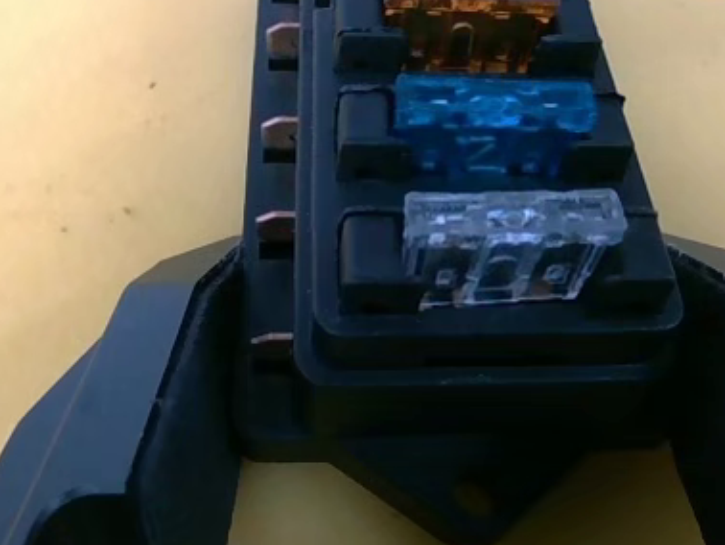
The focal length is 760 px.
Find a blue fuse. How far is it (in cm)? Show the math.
Pixel: (461, 123)
Endpoints: (396, 121), (591, 128)
Apparent size = √((591 − 396)² + (128 − 121)²) = 195 px
Physical size ≈ 2.2 cm
Distance = focal length × physical size / apparent size = 760 × 2.2 / 195 = 8.6 cm
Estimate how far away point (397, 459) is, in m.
0.08
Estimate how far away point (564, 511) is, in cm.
8.8
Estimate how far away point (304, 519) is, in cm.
8.6
